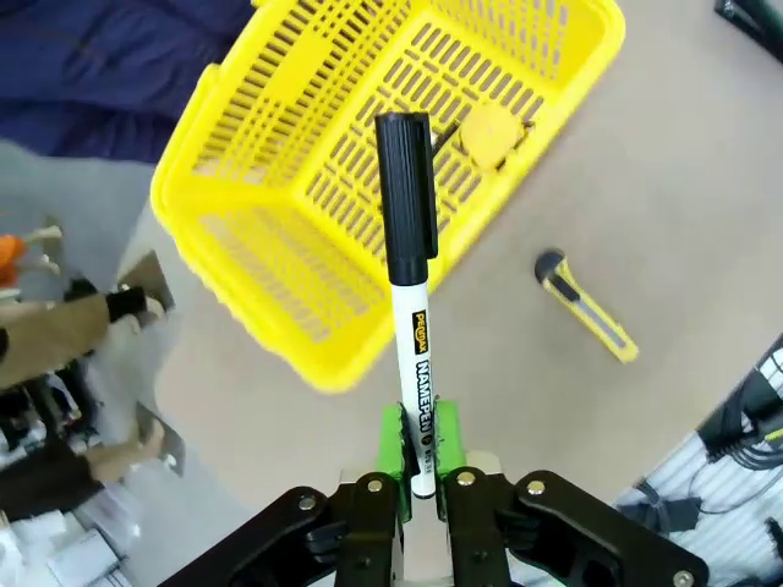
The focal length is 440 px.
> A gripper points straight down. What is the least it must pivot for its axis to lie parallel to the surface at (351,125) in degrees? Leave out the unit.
86
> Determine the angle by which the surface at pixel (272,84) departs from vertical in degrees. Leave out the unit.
10
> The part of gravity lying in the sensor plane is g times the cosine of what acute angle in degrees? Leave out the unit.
68
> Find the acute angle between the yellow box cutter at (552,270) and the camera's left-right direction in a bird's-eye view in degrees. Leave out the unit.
42
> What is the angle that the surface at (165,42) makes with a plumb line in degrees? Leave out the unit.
11
